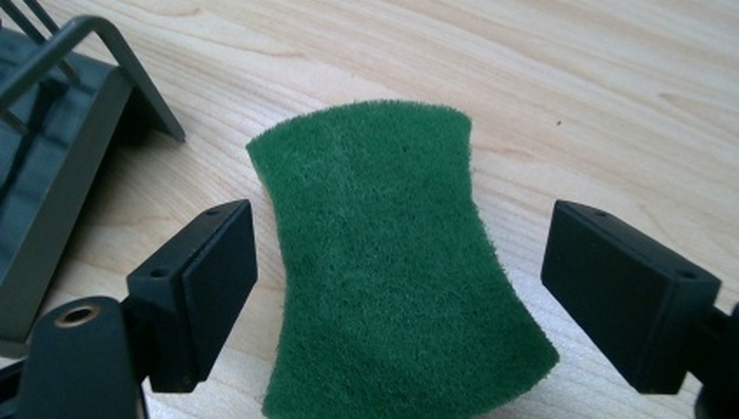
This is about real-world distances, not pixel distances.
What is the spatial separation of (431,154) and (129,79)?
0.10 m

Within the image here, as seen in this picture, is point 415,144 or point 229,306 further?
point 415,144

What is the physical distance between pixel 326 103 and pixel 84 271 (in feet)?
0.37

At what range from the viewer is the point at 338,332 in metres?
0.10

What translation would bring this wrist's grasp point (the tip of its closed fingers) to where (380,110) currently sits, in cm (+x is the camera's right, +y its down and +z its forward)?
(-0.5, -4.2, 1.7)

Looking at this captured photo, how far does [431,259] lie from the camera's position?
0.11 m

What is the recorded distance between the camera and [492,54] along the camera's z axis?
7.17 inches

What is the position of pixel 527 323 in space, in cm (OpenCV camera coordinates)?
(4.2, 3.0, 9.9)

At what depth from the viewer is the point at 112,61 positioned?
17.9 cm

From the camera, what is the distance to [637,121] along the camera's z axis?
6.51 inches

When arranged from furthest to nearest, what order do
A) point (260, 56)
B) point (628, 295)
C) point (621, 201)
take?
1. point (260, 56)
2. point (621, 201)
3. point (628, 295)

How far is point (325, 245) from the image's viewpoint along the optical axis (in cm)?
10.9

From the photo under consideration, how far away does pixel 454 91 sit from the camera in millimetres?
172

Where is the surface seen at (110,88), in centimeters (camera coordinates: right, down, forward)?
(-8.2, -3.9, 12.0)

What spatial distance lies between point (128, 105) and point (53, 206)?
1.99 inches

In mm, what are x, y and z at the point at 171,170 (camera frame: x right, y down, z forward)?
(-79, -16, 152)

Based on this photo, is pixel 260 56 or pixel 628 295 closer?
pixel 628 295

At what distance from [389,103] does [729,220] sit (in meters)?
0.14

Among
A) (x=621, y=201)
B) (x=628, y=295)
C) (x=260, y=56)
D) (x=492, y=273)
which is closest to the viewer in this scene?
(x=628, y=295)

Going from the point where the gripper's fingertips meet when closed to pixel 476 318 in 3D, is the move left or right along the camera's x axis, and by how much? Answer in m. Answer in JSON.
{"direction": "right", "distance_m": 0.020}

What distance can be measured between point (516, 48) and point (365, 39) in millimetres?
74

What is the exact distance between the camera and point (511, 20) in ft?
0.63

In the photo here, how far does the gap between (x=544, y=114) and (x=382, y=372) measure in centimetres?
13.3

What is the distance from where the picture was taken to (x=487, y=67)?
17.9 centimetres

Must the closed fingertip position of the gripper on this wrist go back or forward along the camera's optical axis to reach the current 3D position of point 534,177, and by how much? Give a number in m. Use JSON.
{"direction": "forward", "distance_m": 0.040}

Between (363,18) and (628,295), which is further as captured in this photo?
(363,18)

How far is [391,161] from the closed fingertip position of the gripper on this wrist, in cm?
2.5
